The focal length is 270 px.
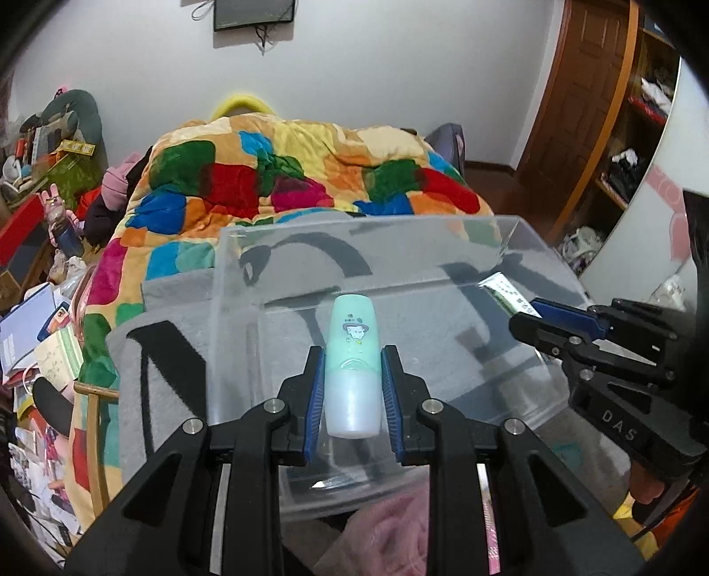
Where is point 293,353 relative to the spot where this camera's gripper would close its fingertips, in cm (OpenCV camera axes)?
(-4.4, 1.4, 5.9)

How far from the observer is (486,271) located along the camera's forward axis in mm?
267

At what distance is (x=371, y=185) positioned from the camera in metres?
0.663

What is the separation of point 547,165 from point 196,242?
2.398 m

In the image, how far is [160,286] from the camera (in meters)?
0.338

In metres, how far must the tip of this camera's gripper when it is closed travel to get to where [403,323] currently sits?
0.096

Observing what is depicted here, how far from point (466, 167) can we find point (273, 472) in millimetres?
2382

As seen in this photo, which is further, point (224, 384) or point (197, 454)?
point (224, 384)

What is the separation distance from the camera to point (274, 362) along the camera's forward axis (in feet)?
0.602

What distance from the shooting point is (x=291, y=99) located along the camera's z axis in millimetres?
1230

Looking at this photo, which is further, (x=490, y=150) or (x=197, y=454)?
(x=490, y=150)

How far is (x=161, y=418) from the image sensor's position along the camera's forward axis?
0.138 meters

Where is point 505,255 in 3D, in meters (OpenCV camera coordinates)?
(0.155, -0.032, 0.247)

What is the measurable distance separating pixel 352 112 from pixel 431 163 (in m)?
1.025

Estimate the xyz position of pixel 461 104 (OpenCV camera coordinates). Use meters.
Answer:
(0.750, -1.282, 1.489)

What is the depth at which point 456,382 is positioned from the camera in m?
0.186

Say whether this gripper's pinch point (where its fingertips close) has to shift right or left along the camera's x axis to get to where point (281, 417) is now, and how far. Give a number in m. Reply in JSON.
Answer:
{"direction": "left", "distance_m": 0.021}

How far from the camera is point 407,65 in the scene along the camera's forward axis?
1.208 m

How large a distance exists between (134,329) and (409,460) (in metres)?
0.240

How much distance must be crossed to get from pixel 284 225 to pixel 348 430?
0.416 feet

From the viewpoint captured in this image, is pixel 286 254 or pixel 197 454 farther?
pixel 286 254

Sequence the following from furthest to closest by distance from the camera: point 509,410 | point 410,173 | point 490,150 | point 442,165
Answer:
point 490,150, point 442,165, point 410,173, point 509,410

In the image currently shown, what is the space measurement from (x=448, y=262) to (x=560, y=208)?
84.76 inches

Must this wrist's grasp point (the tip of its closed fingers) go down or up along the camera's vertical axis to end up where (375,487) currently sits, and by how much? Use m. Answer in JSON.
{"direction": "down", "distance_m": 0.087}

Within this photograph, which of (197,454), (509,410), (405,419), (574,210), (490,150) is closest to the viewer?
(197,454)

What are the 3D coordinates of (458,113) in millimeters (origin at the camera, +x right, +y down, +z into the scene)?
(741, -1232, 1548)

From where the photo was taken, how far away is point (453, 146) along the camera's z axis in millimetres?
1457
